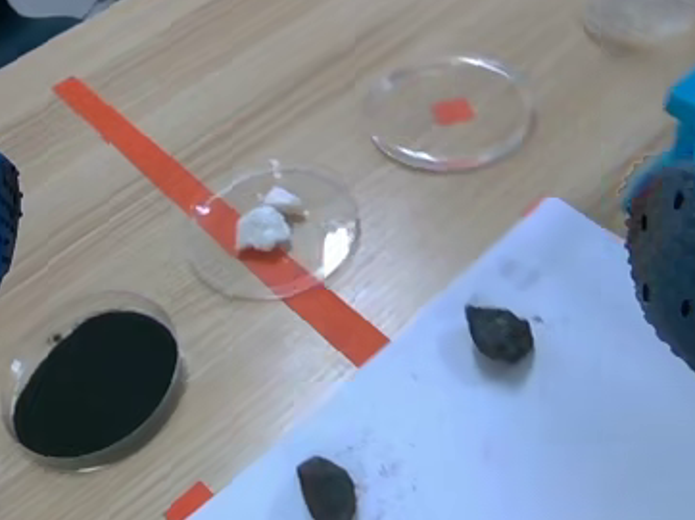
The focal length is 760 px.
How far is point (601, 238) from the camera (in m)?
0.345
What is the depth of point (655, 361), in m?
0.299
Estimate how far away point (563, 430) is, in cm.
28.9
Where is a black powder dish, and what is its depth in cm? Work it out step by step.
Location: (102, 388)
Edge pixels: (24, 446), (171, 332)
Size in pixels = √((171 − 24)² + (446 − 332)²) = 186 px
Real size ≈ 8.2 cm
Depth = focal length × real size / size in pixels = 760 × 8.2 / 186 = 33.5 cm
